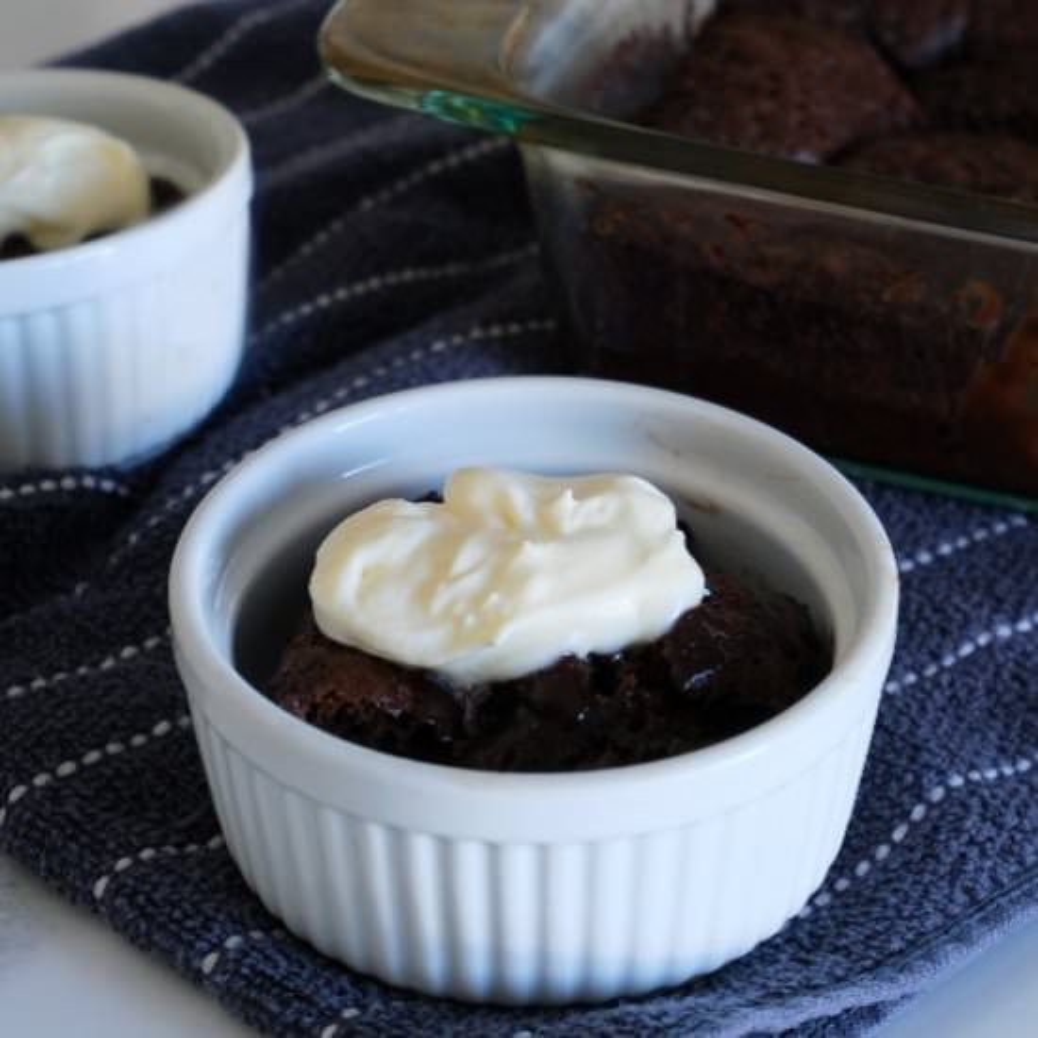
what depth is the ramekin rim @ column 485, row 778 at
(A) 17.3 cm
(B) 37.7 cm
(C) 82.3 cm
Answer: B
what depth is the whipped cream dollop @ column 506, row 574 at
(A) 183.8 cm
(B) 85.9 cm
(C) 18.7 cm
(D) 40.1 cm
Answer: D
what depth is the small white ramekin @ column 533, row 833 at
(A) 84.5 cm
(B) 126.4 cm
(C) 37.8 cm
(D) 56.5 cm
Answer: C
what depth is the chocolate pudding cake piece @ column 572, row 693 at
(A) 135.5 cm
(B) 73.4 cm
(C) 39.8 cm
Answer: C
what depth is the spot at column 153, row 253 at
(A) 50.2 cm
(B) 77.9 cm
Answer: A
